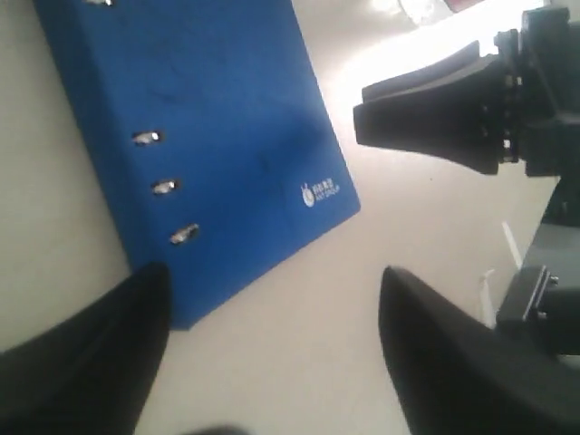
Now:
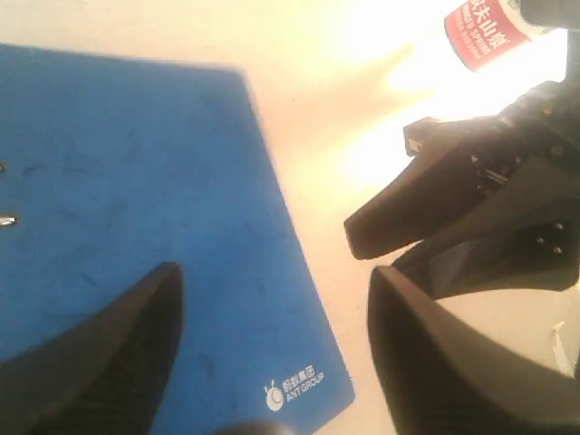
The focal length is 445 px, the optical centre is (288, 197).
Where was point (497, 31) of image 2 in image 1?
out of view
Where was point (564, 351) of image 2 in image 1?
[489, 297]
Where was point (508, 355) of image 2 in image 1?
on the gripper
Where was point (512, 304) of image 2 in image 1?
[450, 242]
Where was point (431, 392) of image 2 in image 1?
on the gripper
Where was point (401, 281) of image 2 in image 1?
on the gripper
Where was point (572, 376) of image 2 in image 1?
[492, 319]
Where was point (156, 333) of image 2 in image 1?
on the gripper
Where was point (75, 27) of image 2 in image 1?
out of view
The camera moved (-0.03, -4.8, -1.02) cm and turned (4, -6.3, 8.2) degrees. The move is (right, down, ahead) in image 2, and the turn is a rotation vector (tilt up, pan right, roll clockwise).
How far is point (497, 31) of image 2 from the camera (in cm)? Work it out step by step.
Same point in image 1: out of view, so can't triangulate
Depth ~ 37.0 cm
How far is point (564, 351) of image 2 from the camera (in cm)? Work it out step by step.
Same point in image 1: (489, 297)
Lens distortion: small
With the camera's turn undone = (489, 297) rotated by (-4, 6.3, -8.2) degrees = (571, 301)
Disparity in y = 301 - 351 = -50 px
Pixels from centre = 301 - 197 = 104 px
Depth = (focal length * move down - pixels from centre * move ahead) / disparity = (445 * (-4.8) - 104 * (-1.02)) / (-50) = (-2136 - (-106.08)) / (-50) = -2029.92 / (-50) = 40.6 cm
